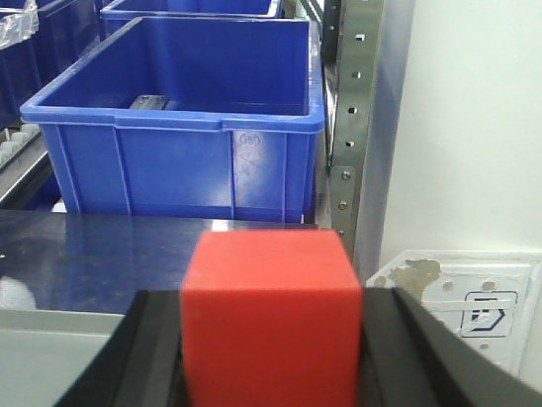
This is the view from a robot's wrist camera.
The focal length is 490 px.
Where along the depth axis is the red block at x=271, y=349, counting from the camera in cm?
around 9.1 centimetres
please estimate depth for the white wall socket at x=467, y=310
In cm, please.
around 85.1 centimetres
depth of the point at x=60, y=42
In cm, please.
around 99.5 centimetres
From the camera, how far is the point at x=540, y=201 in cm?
around 77.1 centimetres
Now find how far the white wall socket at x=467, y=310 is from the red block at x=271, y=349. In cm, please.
around 84.6 centimetres
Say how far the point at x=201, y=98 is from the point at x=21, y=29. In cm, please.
around 32.5 centimetres
